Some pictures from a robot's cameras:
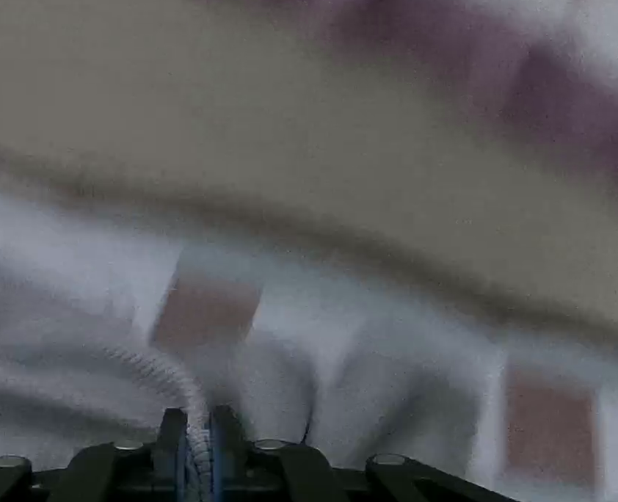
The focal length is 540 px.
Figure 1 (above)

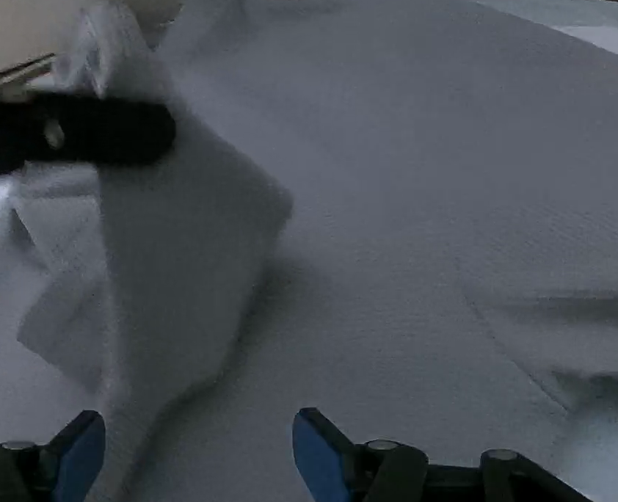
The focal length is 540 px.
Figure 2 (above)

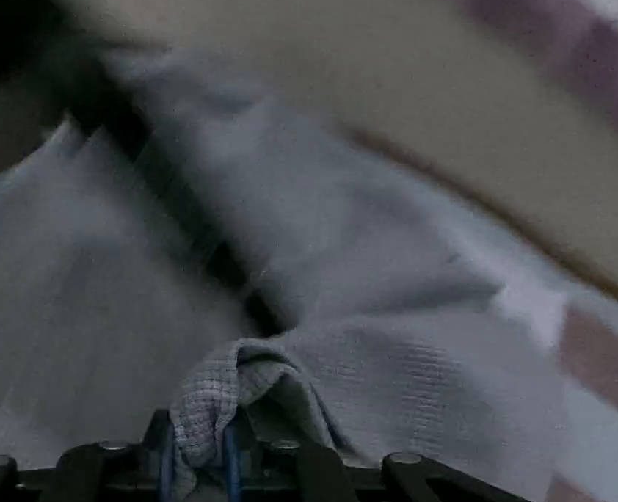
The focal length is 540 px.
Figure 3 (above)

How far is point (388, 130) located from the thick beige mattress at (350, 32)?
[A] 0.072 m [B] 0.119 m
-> [A]
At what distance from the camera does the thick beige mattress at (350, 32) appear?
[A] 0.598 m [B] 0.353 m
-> [B]
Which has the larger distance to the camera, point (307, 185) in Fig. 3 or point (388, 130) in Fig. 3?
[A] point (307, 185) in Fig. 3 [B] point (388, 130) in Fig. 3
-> [B]
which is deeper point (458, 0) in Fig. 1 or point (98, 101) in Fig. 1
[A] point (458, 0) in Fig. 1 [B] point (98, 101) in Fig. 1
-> [B]
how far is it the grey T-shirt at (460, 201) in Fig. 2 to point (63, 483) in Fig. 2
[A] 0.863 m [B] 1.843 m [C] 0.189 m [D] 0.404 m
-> [C]
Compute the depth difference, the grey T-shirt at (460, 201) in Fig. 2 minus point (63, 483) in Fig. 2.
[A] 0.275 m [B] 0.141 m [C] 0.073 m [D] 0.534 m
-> [B]
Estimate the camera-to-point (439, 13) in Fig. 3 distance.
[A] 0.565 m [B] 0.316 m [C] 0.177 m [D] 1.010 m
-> [B]
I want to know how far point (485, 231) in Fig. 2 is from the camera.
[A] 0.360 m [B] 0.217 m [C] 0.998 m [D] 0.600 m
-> [B]
